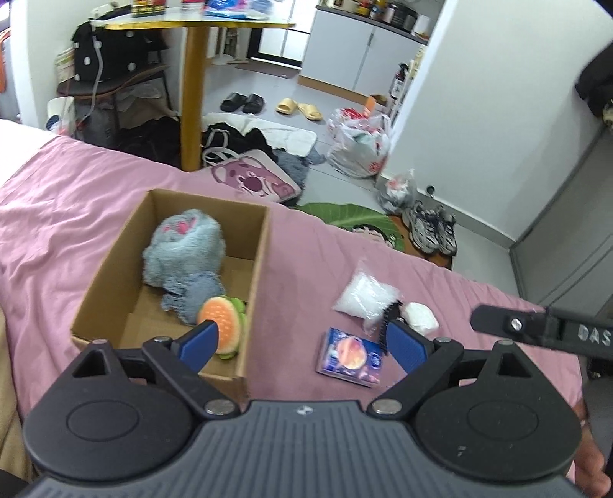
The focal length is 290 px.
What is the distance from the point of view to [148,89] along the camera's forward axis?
108.9 cm

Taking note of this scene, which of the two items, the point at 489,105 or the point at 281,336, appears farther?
the point at 489,105

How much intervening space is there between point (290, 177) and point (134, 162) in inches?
29.10

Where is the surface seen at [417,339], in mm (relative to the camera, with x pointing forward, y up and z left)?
(106, -34, -46)

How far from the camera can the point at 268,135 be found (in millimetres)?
1396

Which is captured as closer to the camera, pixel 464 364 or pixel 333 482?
pixel 333 482

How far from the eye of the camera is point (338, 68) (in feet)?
6.337

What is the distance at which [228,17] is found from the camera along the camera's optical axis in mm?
450

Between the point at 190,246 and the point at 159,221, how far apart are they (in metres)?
0.084

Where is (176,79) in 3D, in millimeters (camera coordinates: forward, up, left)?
(1117, 885, 632)

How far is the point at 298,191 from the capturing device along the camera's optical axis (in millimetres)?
1096

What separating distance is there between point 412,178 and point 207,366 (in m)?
1.075

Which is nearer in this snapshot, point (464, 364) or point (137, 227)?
point (464, 364)

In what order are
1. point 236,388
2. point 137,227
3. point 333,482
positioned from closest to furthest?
point 333,482
point 236,388
point 137,227

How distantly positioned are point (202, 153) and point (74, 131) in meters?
0.587

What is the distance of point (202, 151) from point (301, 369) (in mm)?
1049

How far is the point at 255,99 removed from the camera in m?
1.566

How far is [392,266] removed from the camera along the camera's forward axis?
1.337ft

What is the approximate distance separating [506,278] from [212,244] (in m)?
1.455

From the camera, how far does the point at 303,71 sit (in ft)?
6.611

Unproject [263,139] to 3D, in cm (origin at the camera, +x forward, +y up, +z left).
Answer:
(120.0, 52.8, 18.3)

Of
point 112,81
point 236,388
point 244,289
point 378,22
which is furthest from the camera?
point 378,22

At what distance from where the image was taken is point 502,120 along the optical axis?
90.2 centimetres
